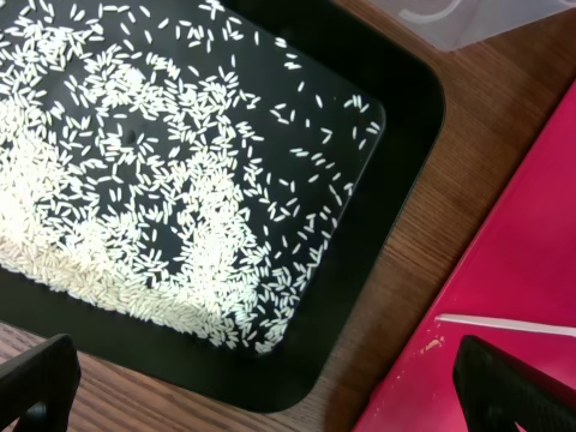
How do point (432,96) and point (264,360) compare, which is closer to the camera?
point (432,96)
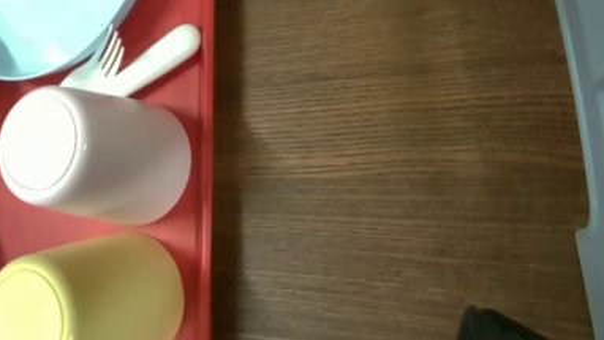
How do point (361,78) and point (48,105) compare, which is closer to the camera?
point (48,105)
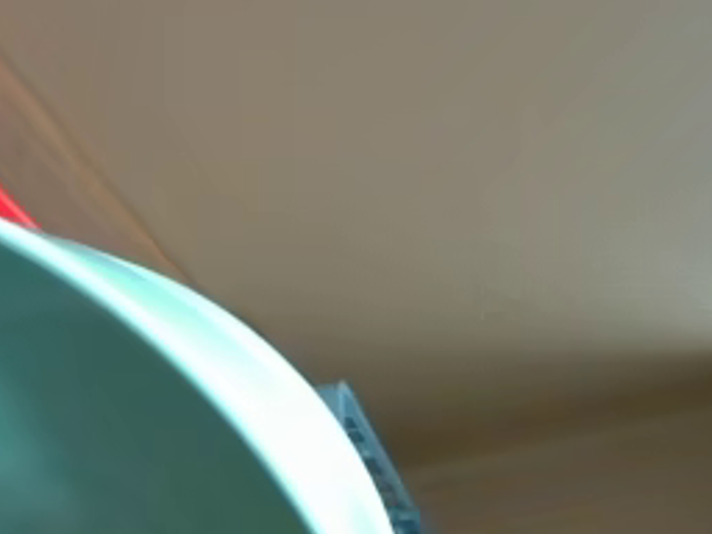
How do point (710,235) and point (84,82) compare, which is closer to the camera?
point (84,82)
